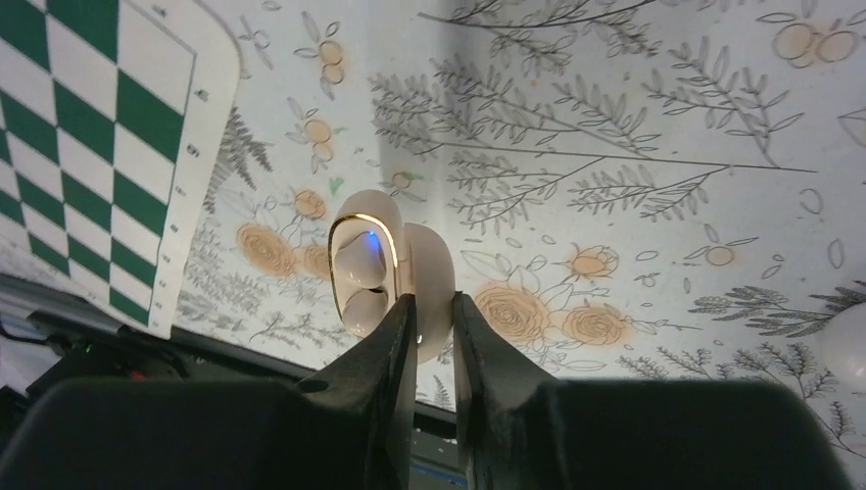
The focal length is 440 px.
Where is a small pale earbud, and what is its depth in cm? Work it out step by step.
Pixel: (358, 262)
Endpoints: (353, 240), (363, 287)
Size in the image = sqrt((363 - 353)^2 + (287 - 240)^2) = 48 px
Actual size: about 1.6 cm
Distance = focal length * actual size / size in the image = 440 * 1.6 / 48 = 14.7 cm
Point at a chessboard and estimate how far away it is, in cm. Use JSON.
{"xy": [118, 66], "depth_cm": 21.0}
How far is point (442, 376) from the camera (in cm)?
28.2
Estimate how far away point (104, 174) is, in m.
0.267
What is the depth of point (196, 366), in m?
0.405
